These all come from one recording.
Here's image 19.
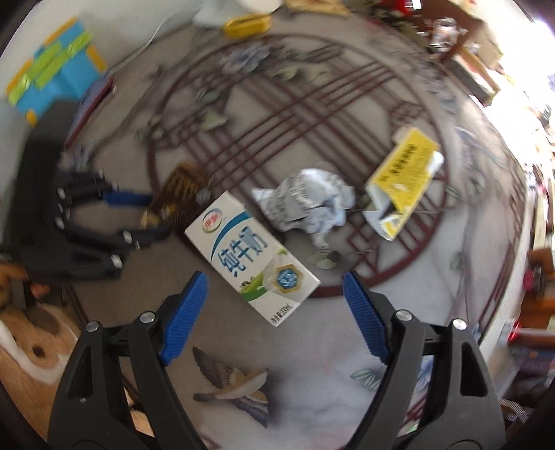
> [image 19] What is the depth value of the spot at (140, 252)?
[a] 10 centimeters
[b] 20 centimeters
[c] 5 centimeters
b
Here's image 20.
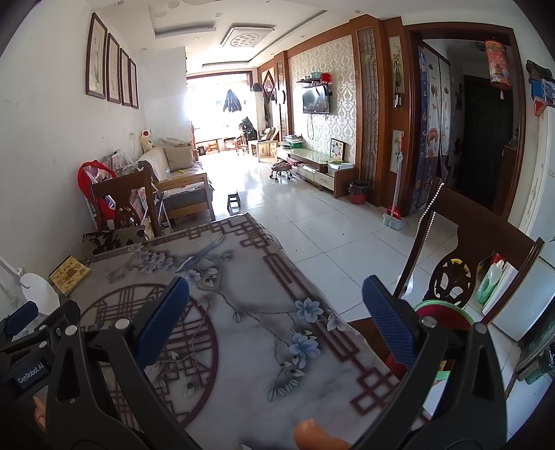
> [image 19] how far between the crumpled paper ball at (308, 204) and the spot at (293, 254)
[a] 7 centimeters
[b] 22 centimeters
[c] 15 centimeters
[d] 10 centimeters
a
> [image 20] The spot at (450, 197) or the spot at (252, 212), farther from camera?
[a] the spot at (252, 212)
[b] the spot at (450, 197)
a
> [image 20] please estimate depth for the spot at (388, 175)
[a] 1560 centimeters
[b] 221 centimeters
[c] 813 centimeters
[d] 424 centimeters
b
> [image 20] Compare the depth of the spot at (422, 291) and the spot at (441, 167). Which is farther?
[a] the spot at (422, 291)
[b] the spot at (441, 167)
b
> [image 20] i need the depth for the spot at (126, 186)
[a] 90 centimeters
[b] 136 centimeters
a
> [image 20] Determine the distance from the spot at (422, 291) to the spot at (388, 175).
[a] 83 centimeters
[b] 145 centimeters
b
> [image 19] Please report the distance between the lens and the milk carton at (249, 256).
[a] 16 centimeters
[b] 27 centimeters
a
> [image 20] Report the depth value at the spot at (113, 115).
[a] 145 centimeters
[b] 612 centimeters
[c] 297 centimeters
a
